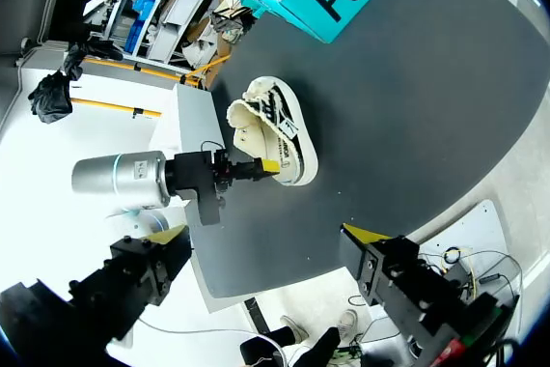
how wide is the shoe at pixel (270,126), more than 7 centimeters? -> Yes.
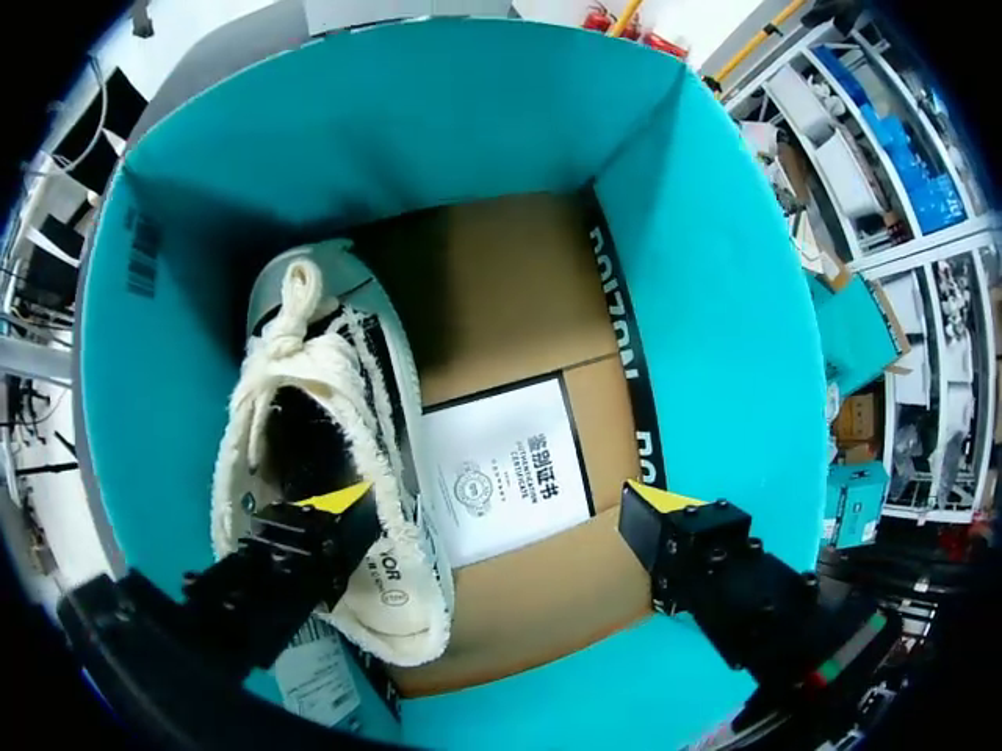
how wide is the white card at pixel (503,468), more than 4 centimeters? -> Yes.
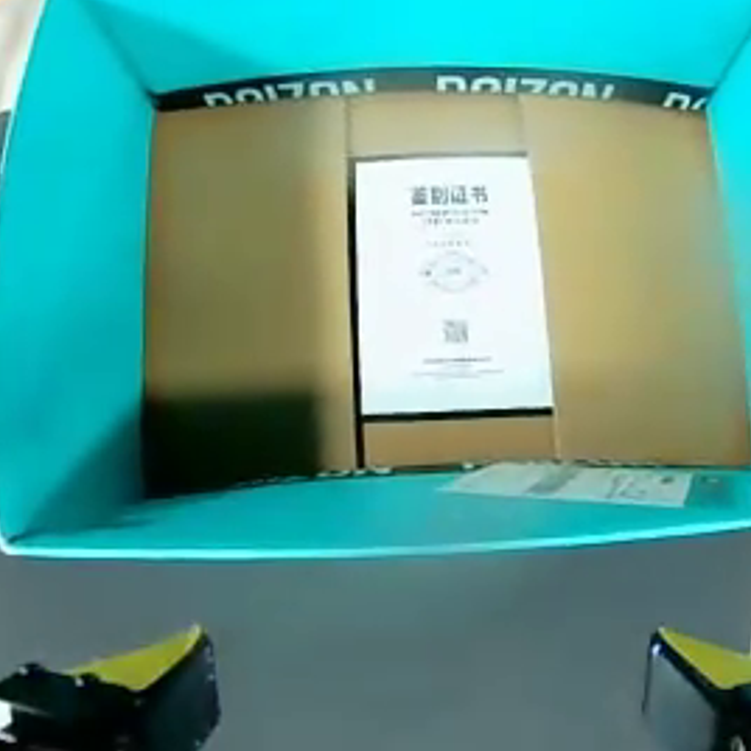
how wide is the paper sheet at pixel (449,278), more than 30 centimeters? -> No.
